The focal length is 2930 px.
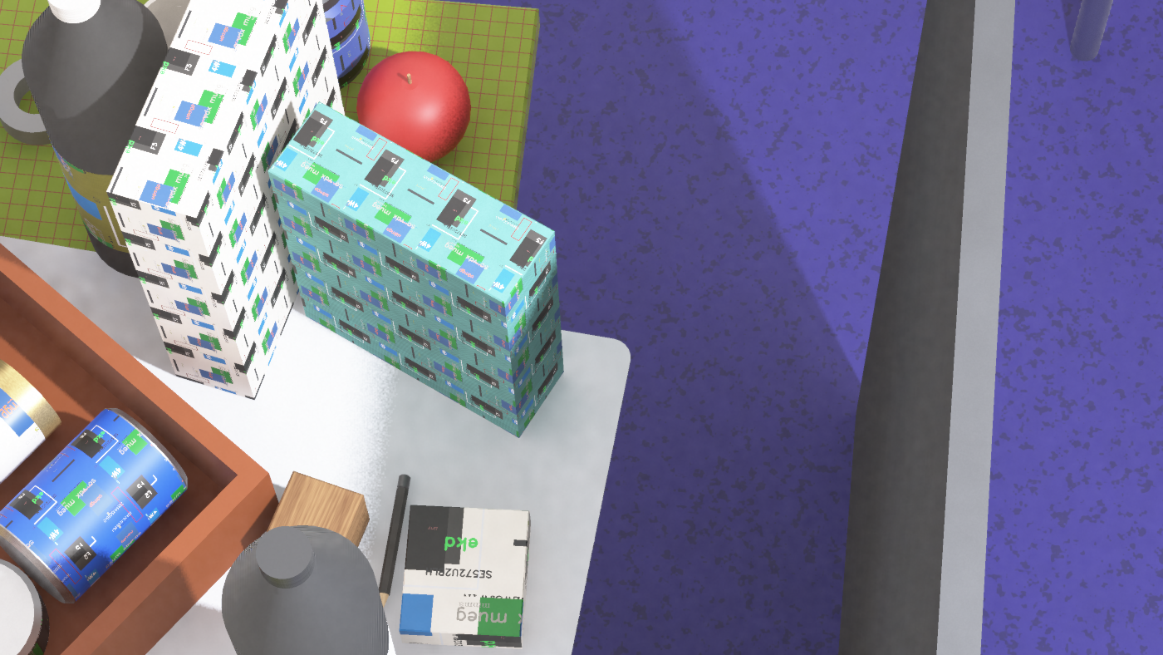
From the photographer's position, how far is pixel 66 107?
5.793 ft

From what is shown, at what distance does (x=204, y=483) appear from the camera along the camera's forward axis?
1.917 metres

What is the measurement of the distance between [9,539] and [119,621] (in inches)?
3.56

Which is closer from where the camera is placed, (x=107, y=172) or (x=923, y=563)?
(x=923, y=563)

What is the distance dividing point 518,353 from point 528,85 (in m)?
0.288

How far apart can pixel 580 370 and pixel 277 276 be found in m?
0.210

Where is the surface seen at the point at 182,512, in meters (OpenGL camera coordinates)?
(-0.260, -0.120, -1.909)

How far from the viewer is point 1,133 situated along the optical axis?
2.029 metres

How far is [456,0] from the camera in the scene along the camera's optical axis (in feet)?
9.485

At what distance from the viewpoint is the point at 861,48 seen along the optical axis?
112.59 inches

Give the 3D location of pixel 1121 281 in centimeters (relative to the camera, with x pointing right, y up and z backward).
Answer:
(50.7, 4.3, -275.4)

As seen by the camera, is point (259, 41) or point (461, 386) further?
point (461, 386)

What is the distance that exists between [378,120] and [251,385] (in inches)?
7.77

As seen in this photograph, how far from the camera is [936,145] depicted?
173.0cm

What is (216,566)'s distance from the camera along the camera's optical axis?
1874 mm

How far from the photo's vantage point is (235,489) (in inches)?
72.34

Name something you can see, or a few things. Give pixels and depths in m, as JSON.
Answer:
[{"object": "box", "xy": [421, 268], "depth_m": 1.760}, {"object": "bottle", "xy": [304, 597], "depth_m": 1.590}]
